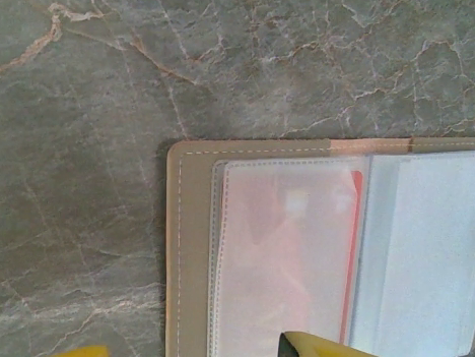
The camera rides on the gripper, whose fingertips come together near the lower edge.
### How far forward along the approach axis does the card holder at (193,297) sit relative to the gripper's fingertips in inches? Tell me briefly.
I'd say 1.5 inches.

